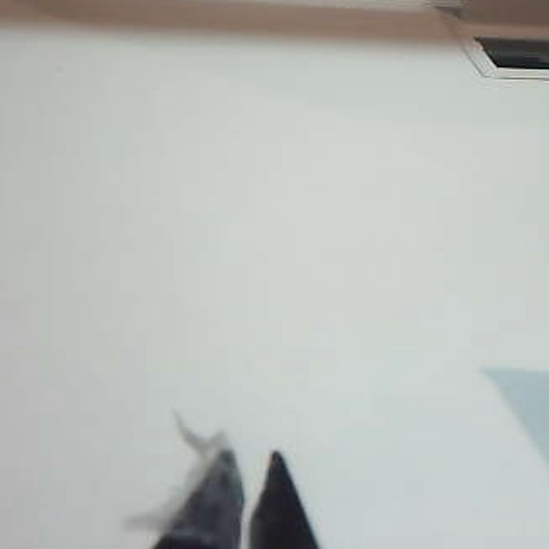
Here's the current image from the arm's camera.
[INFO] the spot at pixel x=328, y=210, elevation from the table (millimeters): 0
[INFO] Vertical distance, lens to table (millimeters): 220
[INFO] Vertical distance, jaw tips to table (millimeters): 136
